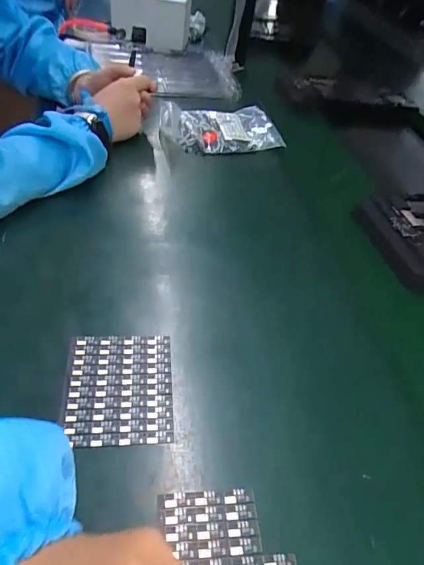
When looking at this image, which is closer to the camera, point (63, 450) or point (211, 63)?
point (63, 450)

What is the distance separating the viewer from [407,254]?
484 millimetres

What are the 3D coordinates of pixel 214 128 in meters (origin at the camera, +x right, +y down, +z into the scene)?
(0.004, -0.240, 0.686)

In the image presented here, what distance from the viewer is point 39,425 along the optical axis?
25.8cm

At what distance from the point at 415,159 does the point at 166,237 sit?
2.238ft

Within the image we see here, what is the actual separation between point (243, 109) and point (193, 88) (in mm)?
137

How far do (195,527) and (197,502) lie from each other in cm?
1.5

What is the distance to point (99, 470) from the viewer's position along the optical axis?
30.1 cm

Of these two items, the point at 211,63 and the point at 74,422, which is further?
the point at 211,63

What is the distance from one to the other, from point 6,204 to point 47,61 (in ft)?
1.053

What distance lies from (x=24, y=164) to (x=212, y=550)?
417 mm

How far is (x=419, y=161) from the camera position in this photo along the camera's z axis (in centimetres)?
93.3

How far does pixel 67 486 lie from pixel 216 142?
51.6 cm

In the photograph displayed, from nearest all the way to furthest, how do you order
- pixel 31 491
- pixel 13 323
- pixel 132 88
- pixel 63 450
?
pixel 31 491
pixel 63 450
pixel 13 323
pixel 132 88

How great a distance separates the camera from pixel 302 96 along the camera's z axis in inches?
34.64

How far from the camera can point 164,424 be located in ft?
1.081

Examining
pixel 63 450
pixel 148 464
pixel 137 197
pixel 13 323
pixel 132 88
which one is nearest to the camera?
pixel 63 450

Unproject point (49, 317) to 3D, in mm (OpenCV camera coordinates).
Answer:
(-144, 31, 390)

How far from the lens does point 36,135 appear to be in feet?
1.691

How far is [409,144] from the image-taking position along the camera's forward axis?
0.923 meters

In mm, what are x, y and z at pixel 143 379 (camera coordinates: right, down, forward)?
(-55, 78, 354)

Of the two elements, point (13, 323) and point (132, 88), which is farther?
point (132, 88)

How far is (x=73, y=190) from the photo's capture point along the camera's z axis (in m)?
0.552
